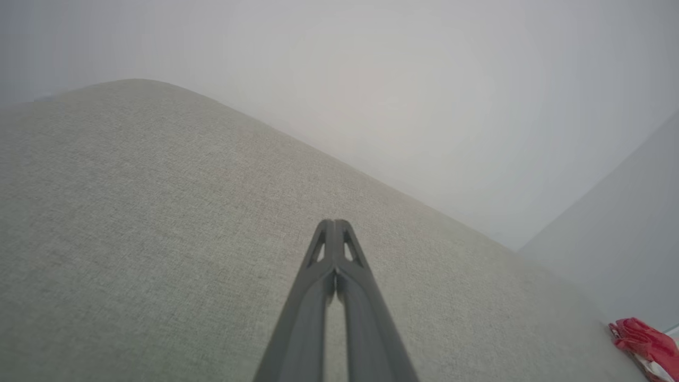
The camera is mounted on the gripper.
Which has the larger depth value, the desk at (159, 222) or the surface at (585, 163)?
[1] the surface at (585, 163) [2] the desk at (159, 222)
[1] the surface at (585, 163)
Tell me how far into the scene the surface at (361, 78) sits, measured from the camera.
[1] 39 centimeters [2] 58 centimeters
[2] 58 centimeters
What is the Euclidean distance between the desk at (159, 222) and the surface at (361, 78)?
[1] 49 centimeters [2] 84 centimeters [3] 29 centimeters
[1] 49 centimeters
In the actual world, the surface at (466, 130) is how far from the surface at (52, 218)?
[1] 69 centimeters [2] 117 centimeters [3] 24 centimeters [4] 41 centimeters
[1] 69 centimeters
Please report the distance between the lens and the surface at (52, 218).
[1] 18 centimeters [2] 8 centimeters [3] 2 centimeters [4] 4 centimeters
[1] 18 centimeters
